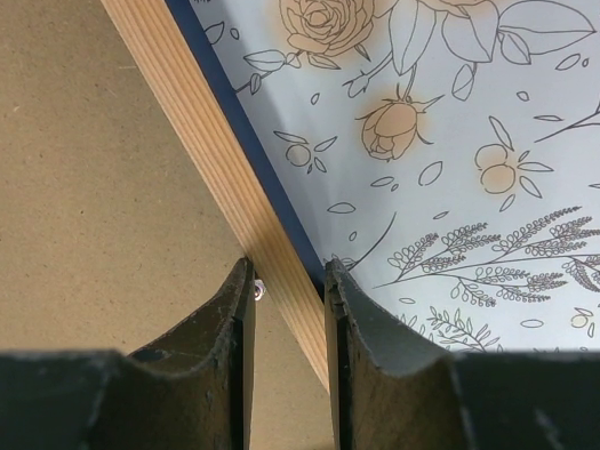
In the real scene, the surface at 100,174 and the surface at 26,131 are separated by 1.0 inches, point to point.
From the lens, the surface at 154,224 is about 6.2 inches away.
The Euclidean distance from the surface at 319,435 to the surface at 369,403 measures 5.9 inches.
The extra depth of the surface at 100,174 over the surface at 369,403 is 3.5 inches.
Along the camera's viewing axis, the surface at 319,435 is 7.7 inches out.
